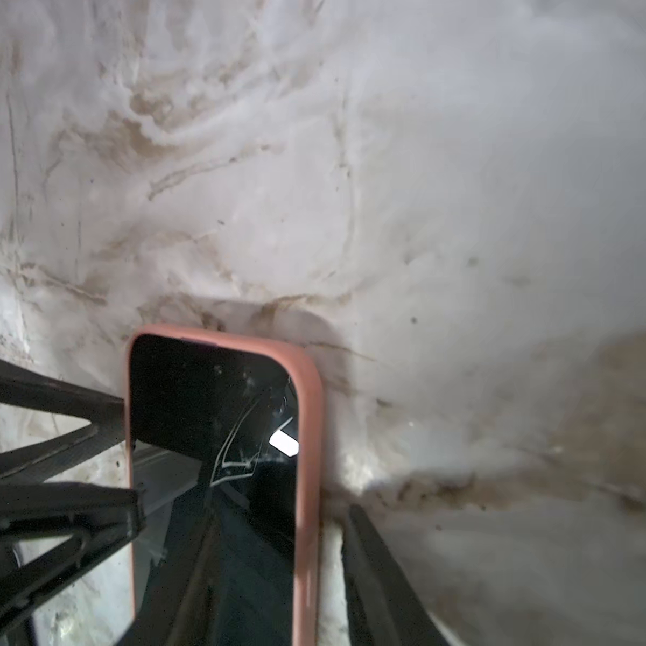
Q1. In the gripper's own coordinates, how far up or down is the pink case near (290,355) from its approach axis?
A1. 3.8 cm up

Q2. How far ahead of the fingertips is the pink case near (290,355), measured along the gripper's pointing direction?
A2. 1.8 cm

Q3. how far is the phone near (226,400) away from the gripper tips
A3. 3.4 cm

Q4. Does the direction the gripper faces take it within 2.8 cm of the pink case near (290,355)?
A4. Nope

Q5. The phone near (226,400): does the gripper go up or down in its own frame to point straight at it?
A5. Up

